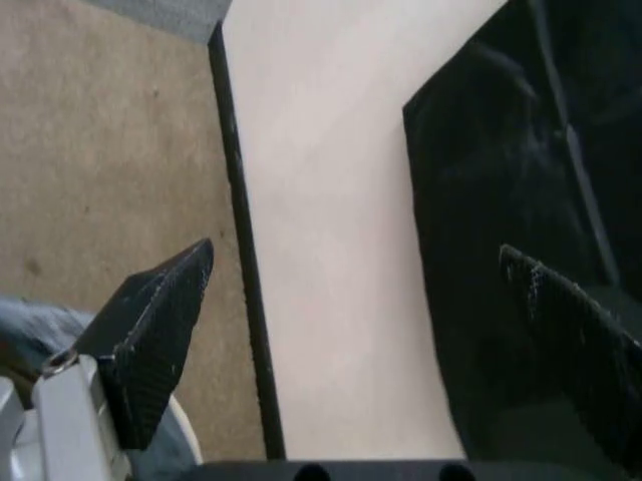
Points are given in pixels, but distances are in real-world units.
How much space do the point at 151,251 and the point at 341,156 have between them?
34.3cm

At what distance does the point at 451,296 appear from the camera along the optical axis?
254 mm

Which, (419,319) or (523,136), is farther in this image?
(419,319)

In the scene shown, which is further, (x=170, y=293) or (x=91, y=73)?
(x=91, y=73)

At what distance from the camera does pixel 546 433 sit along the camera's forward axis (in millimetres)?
203

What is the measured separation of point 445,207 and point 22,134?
1.911 feet

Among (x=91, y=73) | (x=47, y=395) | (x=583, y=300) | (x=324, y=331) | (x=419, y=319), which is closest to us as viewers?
(x=47, y=395)

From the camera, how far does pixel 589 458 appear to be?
7.37 inches

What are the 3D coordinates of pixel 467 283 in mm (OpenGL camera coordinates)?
(114, -24, -245)

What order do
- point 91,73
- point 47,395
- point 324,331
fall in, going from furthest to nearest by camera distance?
1. point 91,73
2. point 324,331
3. point 47,395

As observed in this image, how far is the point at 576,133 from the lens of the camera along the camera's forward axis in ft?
0.659

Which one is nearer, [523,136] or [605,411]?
[605,411]

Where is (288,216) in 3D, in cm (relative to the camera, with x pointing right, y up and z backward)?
(-4.4, 2.9, -51.9)

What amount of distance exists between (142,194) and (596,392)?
60.9cm

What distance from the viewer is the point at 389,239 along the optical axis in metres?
0.363

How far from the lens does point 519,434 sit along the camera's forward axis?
0.704 ft

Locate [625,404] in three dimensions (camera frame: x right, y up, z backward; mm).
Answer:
(68, -27, -71)

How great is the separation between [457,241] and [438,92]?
0.104 meters

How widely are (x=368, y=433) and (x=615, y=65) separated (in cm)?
33.8

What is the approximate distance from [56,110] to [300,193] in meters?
0.397

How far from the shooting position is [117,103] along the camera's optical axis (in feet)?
1.875

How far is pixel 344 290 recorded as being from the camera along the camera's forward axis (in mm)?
421

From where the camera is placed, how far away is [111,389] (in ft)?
0.219
